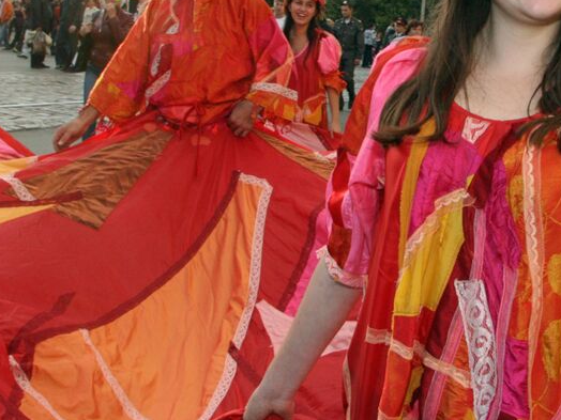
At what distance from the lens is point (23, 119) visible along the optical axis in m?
12.0

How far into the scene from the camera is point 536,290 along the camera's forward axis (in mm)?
1488

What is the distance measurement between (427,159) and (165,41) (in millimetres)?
3614

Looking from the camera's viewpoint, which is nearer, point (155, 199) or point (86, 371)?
point (86, 371)

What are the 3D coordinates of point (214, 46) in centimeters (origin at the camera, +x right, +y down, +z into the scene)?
(-36, -91, 492)

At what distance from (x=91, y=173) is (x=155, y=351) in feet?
3.74

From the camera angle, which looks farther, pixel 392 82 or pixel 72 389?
pixel 72 389

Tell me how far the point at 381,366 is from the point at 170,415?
180cm

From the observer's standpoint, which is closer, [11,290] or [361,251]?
[361,251]

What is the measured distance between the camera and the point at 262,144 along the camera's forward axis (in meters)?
4.79

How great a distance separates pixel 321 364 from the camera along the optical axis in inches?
125

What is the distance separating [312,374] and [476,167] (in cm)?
173

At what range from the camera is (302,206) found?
14.7 feet

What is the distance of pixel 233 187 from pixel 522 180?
10.2 feet

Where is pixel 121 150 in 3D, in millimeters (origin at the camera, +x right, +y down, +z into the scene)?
(-796, -310, 4582)

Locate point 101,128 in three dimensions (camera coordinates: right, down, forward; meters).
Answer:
(-1.07, -0.50, 5.44)

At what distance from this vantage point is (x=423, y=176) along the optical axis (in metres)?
1.59

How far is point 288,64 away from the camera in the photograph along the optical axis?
499 cm

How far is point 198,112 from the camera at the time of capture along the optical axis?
474 cm

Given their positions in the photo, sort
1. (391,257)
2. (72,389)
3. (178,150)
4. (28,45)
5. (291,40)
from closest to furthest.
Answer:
(391,257) < (72,389) < (178,150) < (291,40) < (28,45)

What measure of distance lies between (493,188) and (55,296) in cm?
247

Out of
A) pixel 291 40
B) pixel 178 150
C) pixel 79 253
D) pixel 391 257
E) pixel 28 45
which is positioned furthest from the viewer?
pixel 28 45

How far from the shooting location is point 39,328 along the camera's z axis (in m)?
3.43
